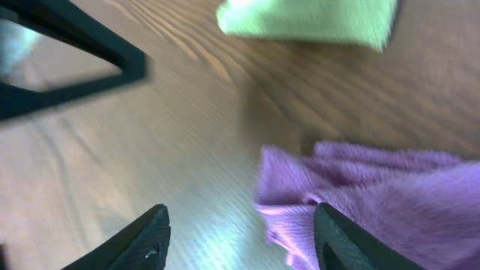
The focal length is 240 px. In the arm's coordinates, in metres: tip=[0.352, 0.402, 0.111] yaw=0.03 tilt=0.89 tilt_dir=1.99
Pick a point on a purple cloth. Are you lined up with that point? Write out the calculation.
Purple cloth: pixel (406, 192)
Going straight down, the gripper lands at: (287, 225)
Error right in the image ≈ 0.074 m
Error up in the image ≈ 0.020 m
Image right, in the arm's axes = (cos(yaw), sin(yaw)) = (cos(0.03), sin(0.03)) = (1.000, 0.030)
Image up, in the arm's axes = (-sin(yaw), cos(yaw)) = (-0.030, 1.000)
Move = error right × image right + error up × image up = 0.074 × (1.000, 0.030) + 0.020 × (-0.030, 1.000) = (0.073, 0.022) m
New position = tip + move = (0.352, 0.402) + (0.073, 0.022) = (0.425, 0.424) m
Length of the move = √(0.073² + 0.022²) = 0.076 m
Lined up (within 0.02 m)? 0.076 ≥ 0.02, so no
